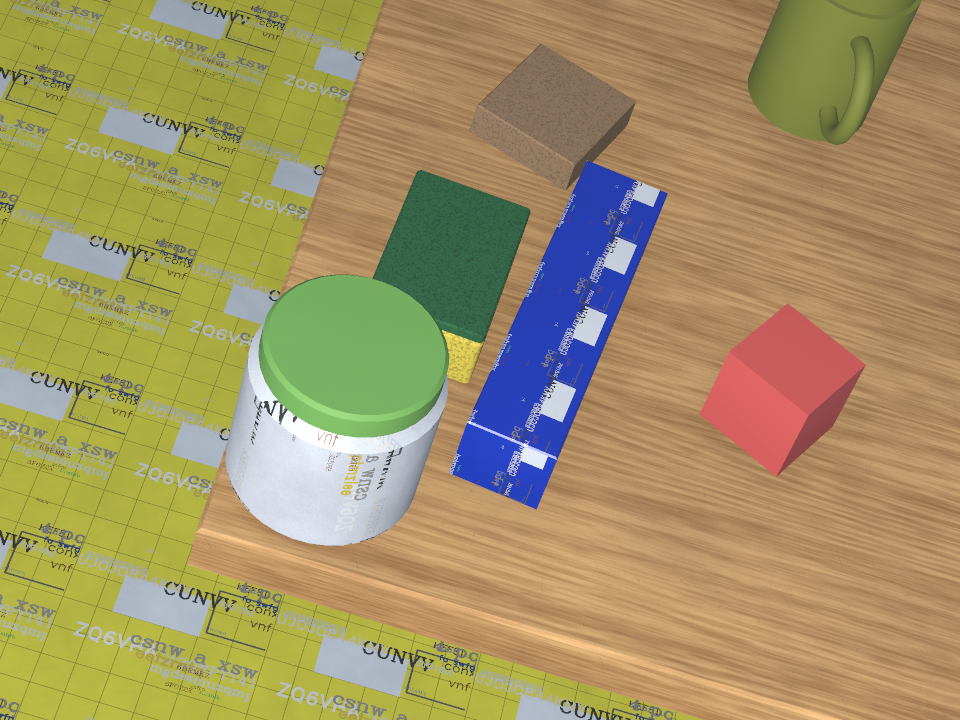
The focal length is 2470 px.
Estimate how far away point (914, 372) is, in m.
1.25
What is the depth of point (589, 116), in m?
1.29
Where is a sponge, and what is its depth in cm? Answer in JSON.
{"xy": [454, 260], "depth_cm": 118.1}
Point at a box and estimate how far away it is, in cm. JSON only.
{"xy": [552, 116], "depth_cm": 128.5}
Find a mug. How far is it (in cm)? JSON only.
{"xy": [827, 63], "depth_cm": 130.7}
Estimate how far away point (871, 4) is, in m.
1.35
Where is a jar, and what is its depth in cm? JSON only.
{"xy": [337, 410], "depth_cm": 103.4}
